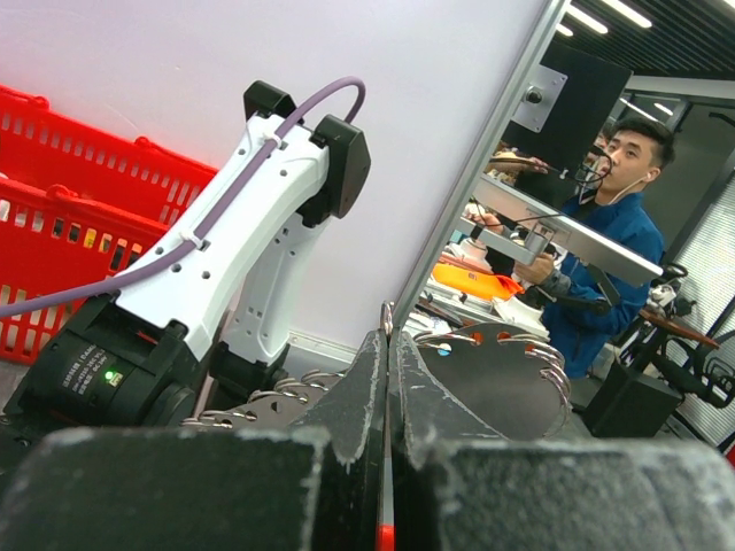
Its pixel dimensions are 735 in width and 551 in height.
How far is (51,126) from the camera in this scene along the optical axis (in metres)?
0.75

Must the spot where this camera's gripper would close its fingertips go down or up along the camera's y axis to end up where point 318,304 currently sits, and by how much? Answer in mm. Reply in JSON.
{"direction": "down", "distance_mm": 36}

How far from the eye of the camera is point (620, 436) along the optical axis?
3.00m

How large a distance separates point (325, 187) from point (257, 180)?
0.09 metres

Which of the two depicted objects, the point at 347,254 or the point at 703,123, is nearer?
the point at 347,254

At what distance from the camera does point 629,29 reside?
14.651ft

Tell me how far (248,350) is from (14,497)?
0.54 m

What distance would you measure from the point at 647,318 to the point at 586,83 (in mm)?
2652

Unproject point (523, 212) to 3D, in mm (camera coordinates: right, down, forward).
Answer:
(316, -127, 991)

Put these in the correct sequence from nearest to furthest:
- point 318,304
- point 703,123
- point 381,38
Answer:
point 381,38 < point 318,304 < point 703,123

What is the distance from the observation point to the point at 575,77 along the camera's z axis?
0.91 m

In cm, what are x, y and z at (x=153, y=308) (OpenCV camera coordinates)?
(-12.8, 2.0, 30.5)

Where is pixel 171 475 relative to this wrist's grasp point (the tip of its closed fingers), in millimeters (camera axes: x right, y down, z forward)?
(-19, -6, -117)

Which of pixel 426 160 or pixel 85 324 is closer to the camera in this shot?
pixel 85 324

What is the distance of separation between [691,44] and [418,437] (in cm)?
536.1

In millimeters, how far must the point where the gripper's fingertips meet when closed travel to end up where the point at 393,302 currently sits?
804

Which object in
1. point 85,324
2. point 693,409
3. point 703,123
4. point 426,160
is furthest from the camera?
point 703,123

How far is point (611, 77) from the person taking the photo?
2.901ft

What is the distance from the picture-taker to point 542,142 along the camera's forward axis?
3.174ft

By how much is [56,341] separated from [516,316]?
4.386 feet

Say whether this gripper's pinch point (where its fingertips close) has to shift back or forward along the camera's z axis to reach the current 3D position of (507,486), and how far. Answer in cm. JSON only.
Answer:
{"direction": "back", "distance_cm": 11.8}

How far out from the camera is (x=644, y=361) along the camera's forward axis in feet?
11.00

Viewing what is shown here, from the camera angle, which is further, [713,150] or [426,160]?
[713,150]

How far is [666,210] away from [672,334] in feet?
6.64

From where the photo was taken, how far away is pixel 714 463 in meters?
0.03

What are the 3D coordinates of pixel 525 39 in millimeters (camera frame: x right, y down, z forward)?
(257, -385, 791)

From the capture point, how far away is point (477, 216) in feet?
3.41
